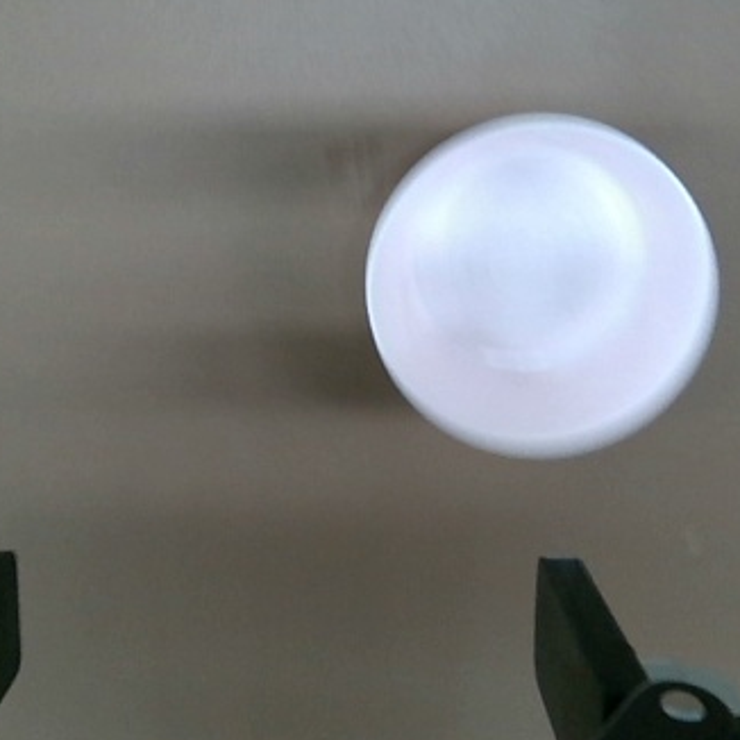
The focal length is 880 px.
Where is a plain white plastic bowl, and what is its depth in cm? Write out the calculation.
Pixel: (543, 266)
Edge pixels: (418, 409), (663, 163)
Size in the image = √((663 − 418)² + (409 − 163)²) = 347 px
Physical size ≈ 13.2 cm
Distance from the camera = focal length × physical size / size in the image = 880 × 13.2 / 347 = 33.5 cm
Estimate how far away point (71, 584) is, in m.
0.394
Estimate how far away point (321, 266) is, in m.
0.357
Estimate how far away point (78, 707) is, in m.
0.407
